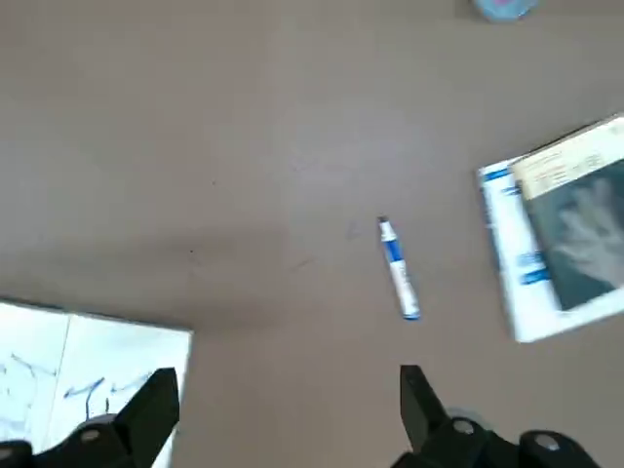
For this image, determine the depth of the surface at x=339, y=158.
46 centimeters
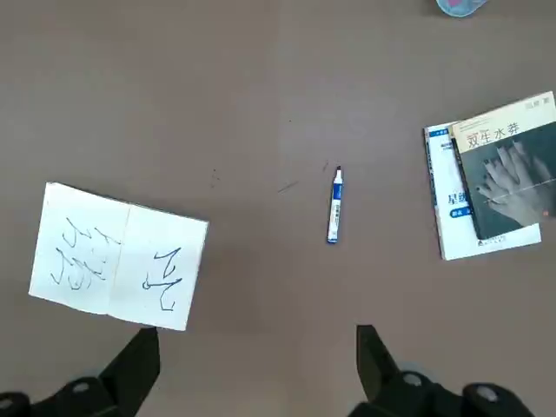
For this image, determine the depth of the surface at x=474, y=72.
56 centimeters
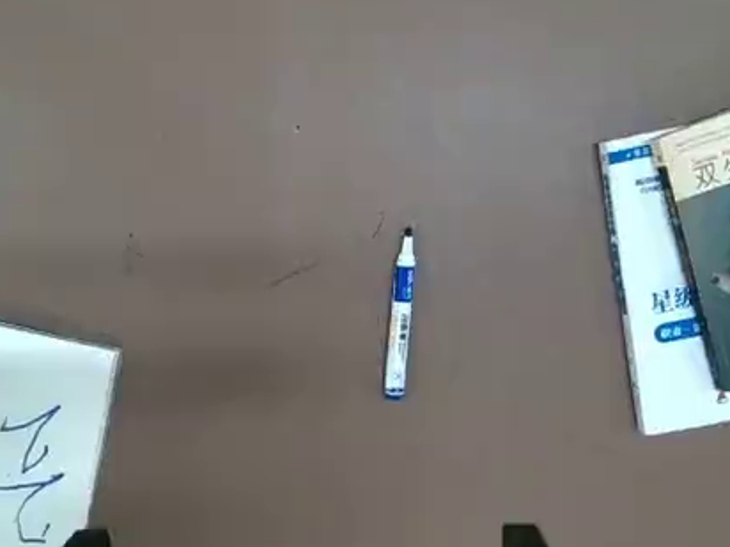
For this image, determine the depth of the surface at x=22, y=351.
54 centimeters
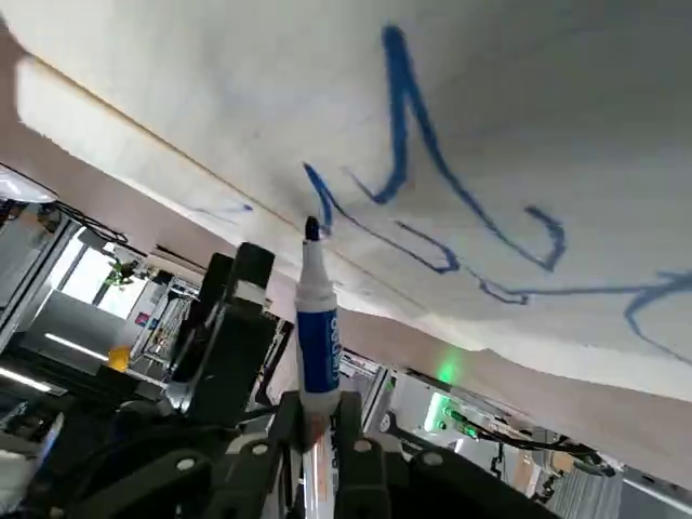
For this image, determine the depth of the surface at x=52, y=119.
14 centimeters
